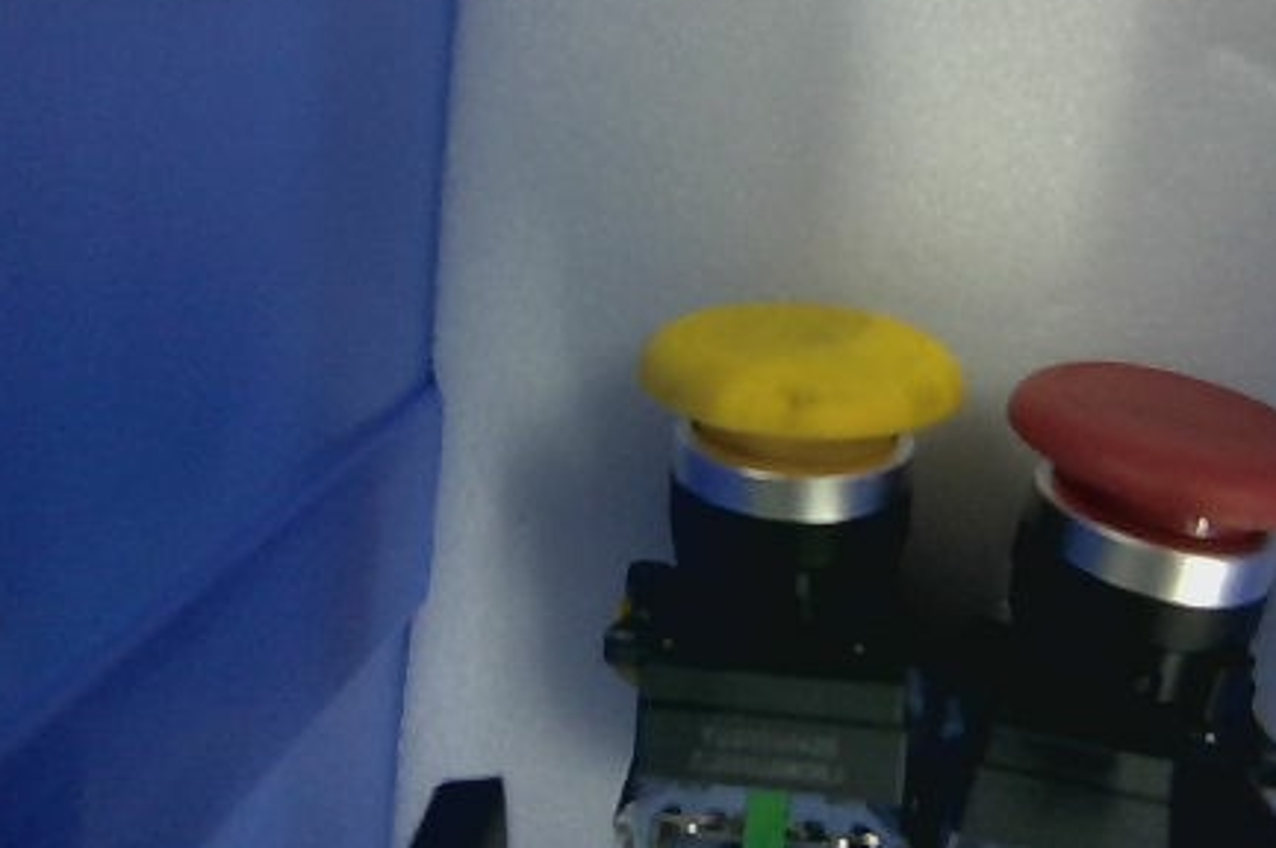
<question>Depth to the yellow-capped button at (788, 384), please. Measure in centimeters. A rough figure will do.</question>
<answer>Approximately 16 cm.</answer>
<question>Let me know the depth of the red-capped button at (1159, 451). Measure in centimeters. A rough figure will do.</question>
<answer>Approximately 16 cm.</answer>
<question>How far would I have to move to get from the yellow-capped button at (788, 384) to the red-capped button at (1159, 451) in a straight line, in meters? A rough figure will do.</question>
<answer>Approximately 0.04 m.</answer>
